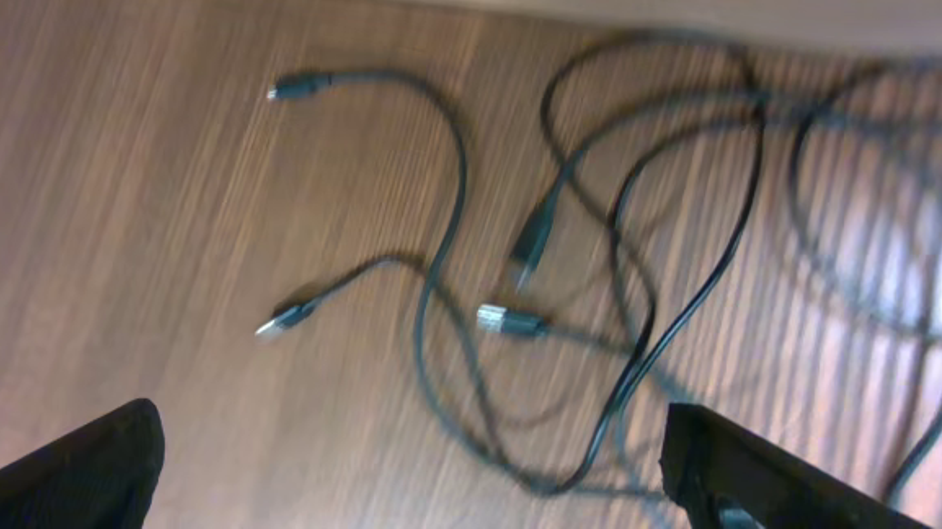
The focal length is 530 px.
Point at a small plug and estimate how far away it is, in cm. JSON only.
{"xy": [297, 85], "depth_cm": 31.1}
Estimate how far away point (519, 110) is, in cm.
27.8
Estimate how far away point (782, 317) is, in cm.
23.5
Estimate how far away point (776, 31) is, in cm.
23.0
